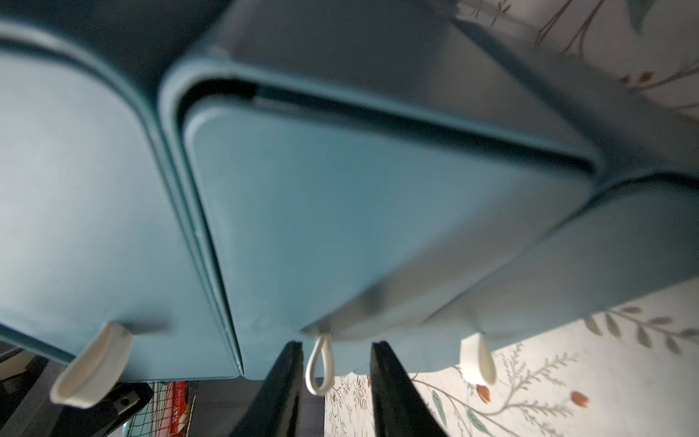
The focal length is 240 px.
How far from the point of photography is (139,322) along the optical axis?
0.089 meters

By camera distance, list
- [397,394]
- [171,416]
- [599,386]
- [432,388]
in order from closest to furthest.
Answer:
[397,394], [599,386], [432,388], [171,416]

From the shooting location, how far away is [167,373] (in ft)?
0.486

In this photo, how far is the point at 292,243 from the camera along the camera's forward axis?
0.202ft

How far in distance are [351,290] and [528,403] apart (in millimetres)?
126

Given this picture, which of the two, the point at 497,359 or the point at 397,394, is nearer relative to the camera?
the point at 397,394

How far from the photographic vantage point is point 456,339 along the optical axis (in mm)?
127

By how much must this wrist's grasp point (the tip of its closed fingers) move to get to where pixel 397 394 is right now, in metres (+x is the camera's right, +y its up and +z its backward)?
(0.015, 0.003, 0.025)

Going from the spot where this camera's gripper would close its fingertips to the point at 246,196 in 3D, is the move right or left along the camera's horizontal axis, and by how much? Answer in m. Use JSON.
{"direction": "left", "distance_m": 0.020}

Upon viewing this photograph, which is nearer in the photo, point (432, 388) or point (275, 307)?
point (275, 307)

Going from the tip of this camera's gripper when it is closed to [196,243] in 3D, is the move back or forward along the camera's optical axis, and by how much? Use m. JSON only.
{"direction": "back", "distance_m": 0.034}

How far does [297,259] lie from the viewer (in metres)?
0.067

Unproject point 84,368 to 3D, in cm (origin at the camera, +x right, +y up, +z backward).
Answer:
(-7.7, -4.3, -7.3)

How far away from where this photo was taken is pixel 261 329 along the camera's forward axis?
0.337 ft

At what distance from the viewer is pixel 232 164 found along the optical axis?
4.6 cm

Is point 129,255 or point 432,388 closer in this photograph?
point 129,255

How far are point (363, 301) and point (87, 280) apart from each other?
0.274 feet

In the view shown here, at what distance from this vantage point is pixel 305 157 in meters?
0.045

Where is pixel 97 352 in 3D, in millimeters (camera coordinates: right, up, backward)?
(-76, -40, -77)

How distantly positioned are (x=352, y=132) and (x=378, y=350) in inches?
3.01

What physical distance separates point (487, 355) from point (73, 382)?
15.6 cm

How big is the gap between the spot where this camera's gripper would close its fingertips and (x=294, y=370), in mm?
25

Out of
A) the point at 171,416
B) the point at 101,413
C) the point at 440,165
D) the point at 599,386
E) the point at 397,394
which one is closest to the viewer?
the point at 440,165

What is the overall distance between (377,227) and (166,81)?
0.047 m

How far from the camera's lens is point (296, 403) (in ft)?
0.240

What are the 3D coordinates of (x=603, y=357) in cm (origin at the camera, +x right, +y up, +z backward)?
(10.8, -5.4, -10.1)
